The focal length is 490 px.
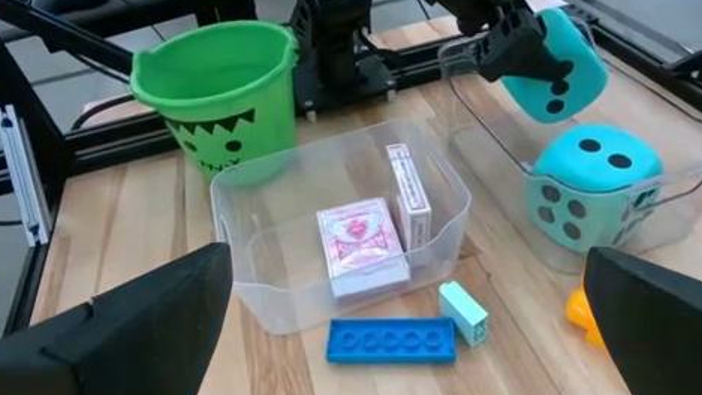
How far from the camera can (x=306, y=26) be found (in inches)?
21.98

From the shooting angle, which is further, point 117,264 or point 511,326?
point 117,264

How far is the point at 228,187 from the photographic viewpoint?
1.488 feet

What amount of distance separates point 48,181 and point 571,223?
561mm

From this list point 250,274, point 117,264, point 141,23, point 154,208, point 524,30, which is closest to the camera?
point 524,30

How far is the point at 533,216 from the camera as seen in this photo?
1.415ft

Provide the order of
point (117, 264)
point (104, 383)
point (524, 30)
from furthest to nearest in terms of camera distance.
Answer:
point (117, 264)
point (524, 30)
point (104, 383)

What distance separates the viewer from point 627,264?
3.64 inches

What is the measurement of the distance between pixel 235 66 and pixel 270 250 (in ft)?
0.759

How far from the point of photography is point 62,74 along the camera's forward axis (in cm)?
270.9

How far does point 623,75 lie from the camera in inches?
24.14

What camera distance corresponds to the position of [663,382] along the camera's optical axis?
8.2 centimetres

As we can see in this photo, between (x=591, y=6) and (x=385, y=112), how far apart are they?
8.798 ft

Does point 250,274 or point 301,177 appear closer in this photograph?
point 250,274

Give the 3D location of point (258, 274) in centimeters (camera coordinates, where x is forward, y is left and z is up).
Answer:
(45.1, 8.5, -7.0)

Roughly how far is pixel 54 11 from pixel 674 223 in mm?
953

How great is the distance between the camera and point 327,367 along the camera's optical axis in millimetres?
379

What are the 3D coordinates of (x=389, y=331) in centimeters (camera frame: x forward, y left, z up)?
(38.2, -3.1, -10.4)

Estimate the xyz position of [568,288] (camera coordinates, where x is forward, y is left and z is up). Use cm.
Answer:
(40.1, -18.1, -7.5)

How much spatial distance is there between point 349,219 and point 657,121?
376 mm

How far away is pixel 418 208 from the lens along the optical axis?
0.390 m

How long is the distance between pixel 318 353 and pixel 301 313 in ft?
0.113

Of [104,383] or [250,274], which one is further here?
[250,274]
